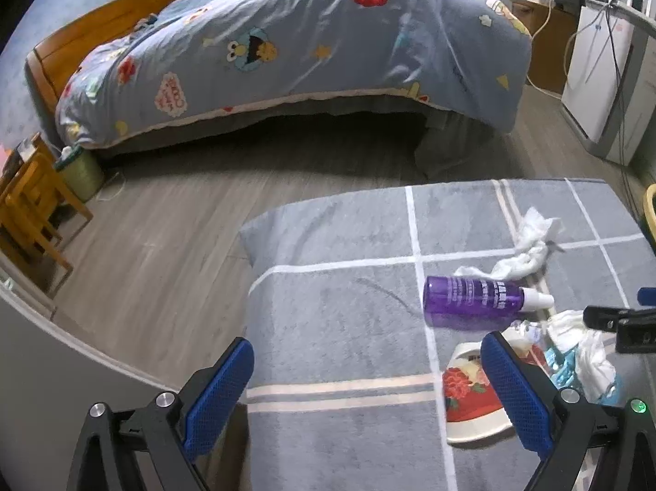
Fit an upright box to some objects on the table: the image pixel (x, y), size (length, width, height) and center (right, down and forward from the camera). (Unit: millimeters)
- purple spray bottle: [453, 295]; [127, 28, 29]; [140, 49, 209] mm

